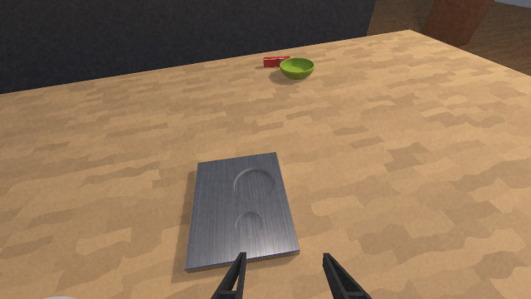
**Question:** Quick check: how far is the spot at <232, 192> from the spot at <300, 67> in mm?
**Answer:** about 279 millimeters

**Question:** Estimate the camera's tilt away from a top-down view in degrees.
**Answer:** about 44 deg

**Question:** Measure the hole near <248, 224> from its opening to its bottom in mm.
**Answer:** about 4 millimeters

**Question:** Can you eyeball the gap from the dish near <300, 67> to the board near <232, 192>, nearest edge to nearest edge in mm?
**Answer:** about 172 millimeters

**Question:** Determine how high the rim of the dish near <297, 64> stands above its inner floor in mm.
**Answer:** about 13 millimeters

